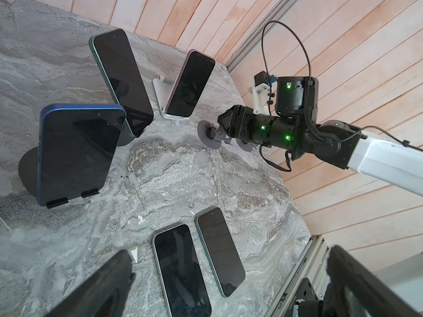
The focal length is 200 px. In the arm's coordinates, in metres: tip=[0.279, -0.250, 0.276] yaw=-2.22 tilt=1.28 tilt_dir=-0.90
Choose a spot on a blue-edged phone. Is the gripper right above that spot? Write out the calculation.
Blue-edged phone: at (80, 152)
Spot straight below the gripper: (87, 308)
Offset right in the picture ≈ -0.082 m
Offset up in the picture ≈ 0.116 m
Picture right, in the arm's axes = (cos(yaw), sin(yaw)) = (cos(-2.22), sin(-2.22)) = (-0.605, -0.797)
Picture up, in the arm's axes = (-sin(yaw), cos(yaw)) = (0.797, -0.605)
Move = offset right × picture right + offset up × picture up = -0.082 × (-0.605, -0.797) + 0.116 × (0.797, -0.605) = (0.142, -0.005) m
New position = tip + move = (0.279, -0.250) + (0.142, -0.005) = (0.421, -0.255) m
Distance to move = √(0.142² + (-0.005)²) = 0.142 m
Lined up (within 0.02 m)? 0.142 ≥ 0.02, so no
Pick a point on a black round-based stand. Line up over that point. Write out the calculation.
Black round-based stand: at (25, 171)
Spot straight below the gripper: (87, 308)
Offset right in the picture ≈ -0.130 m
Offset up in the picture ≈ 0.130 m
Picture right, in the arm's axes = (cos(yaw), sin(yaw)) = (cos(-2.22), sin(-2.22)) = (-0.605, -0.797)
Picture up, in the arm's axes = (-sin(yaw), cos(yaw)) = (0.797, -0.605)
Move = offset right × picture right + offset up × picture up = -0.130 × (-0.605, -0.797) + 0.130 × (0.797, -0.605) = (0.182, 0.025) m
New position = tip + move = (0.279, -0.250) + (0.182, 0.025) = (0.461, -0.225) m
Distance to move = √(0.182² + 0.025²) = 0.184 m
Lined up already (within 0.02 m)? 0.184 ≥ 0.02, so no
